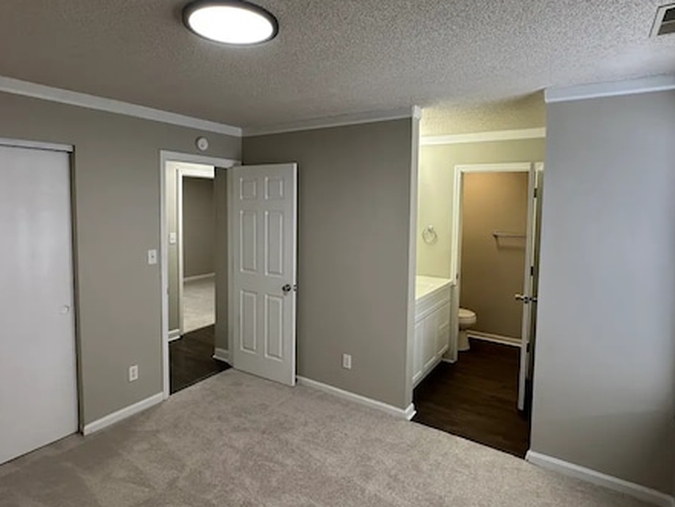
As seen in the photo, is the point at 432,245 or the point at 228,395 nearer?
the point at 228,395

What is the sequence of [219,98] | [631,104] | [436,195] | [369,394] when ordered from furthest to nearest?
[436,195] > [369,394] > [219,98] > [631,104]

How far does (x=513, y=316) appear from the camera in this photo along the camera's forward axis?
16.7 feet

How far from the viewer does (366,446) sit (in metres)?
2.85

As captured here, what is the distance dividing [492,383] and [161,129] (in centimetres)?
375

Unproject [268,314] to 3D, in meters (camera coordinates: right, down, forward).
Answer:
(-0.65, 0.56, 3.83)

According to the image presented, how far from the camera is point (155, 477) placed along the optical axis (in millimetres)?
2487

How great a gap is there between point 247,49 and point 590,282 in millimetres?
2344

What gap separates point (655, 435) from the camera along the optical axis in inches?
92.9

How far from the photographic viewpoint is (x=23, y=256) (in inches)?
101

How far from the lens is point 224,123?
3.64 meters

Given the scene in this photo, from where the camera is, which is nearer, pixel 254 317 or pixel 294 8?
pixel 294 8

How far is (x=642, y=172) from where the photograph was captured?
2255 millimetres

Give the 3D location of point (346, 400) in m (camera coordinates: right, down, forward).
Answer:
(0.08, 1.24, 3.51)

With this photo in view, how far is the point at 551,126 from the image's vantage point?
97.6 inches

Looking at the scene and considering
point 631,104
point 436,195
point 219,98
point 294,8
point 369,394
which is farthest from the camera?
point 436,195

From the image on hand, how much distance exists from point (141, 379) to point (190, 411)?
1.54 ft

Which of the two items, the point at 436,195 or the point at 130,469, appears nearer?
the point at 130,469

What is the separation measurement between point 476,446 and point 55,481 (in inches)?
105

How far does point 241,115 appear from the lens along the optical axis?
3.30 metres

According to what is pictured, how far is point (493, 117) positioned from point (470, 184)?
205 cm

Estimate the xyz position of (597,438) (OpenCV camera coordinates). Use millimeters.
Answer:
(1574, 1111, 2510)

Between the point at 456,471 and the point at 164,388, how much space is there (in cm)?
237
